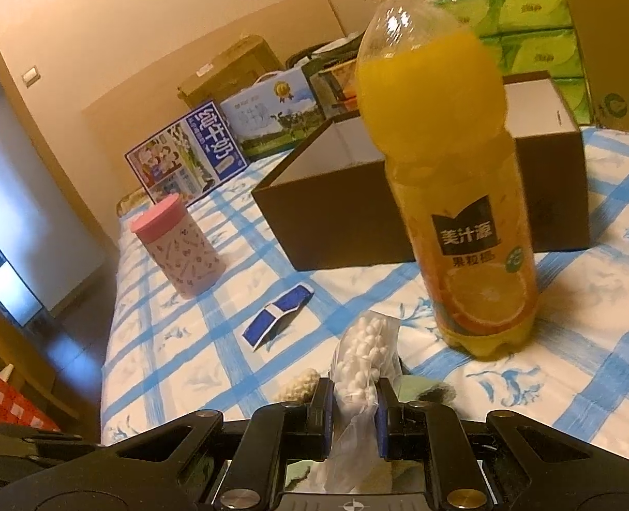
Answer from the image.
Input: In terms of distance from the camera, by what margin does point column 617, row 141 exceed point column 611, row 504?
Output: The depth of point column 617, row 141 exceeds that of point column 611, row 504 by 36.2 centimeters.
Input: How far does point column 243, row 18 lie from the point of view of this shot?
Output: Relative to the camera, point column 243, row 18 sits at a depth of 159.5 centimeters.
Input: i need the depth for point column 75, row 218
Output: The image puts point column 75, row 218 at a depth of 250.1 centimeters.
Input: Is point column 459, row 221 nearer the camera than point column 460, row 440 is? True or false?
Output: false
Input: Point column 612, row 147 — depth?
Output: The range from the camera to point column 612, row 147 is 40.2 centimeters.
